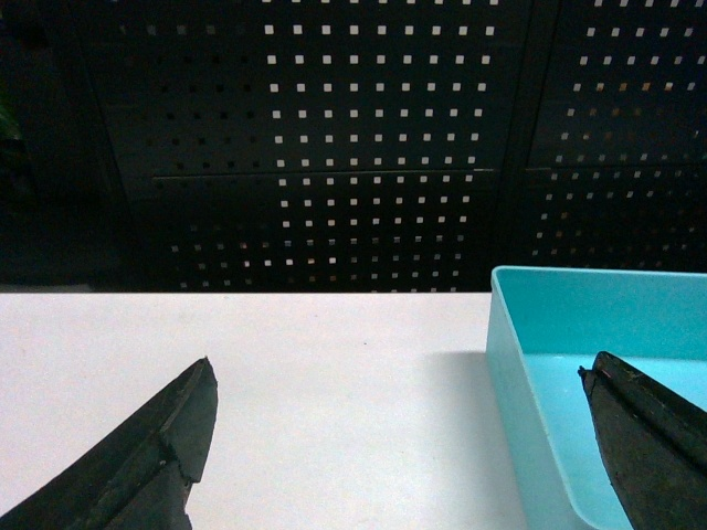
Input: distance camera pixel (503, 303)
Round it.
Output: about 36cm
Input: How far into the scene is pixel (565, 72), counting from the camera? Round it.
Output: about 65cm
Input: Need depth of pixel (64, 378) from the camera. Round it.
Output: about 42cm
